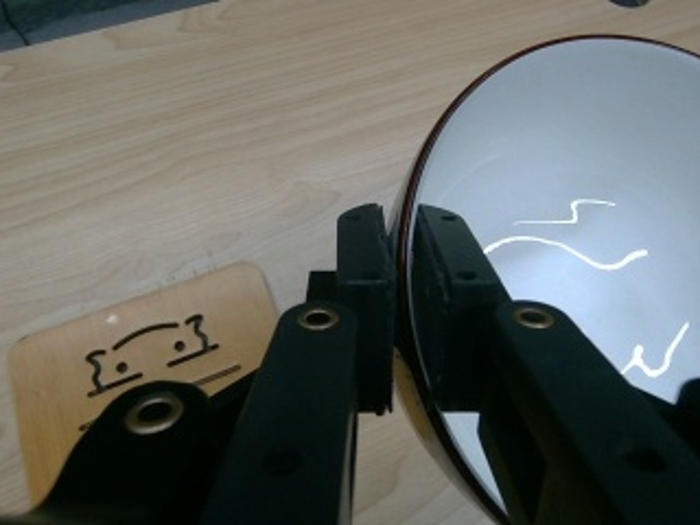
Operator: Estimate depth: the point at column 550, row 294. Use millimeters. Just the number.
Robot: 171
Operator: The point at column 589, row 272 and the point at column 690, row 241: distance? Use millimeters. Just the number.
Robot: 37
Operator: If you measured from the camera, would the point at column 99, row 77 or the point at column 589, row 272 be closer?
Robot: point at column 589, row 272
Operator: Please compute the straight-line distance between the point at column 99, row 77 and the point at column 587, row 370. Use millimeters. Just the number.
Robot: 361
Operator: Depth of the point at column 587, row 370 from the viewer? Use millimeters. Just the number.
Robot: 64
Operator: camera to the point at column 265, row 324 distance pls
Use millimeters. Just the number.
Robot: 269
